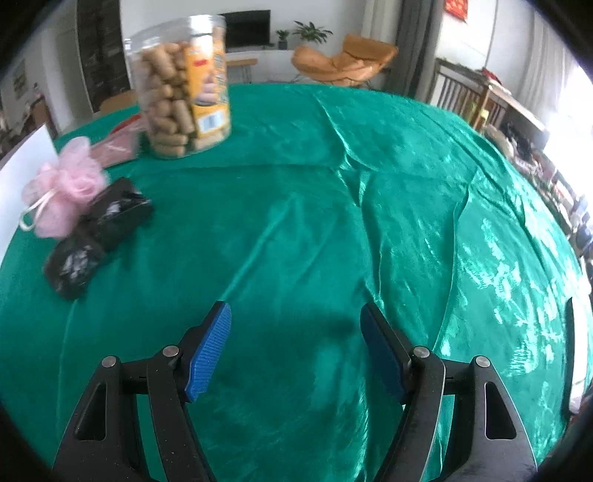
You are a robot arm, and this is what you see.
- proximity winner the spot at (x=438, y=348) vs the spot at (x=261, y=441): spot at (x=261, y=441)
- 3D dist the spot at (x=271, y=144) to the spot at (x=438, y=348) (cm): 22.4
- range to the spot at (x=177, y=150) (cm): 19.5
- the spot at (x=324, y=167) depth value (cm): 19.5
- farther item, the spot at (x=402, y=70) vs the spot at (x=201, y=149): spot at (x=402, y=70)
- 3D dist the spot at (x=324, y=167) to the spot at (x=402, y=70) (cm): 236.7
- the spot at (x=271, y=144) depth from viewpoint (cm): 21.7
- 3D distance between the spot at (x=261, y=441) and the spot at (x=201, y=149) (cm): 24.1
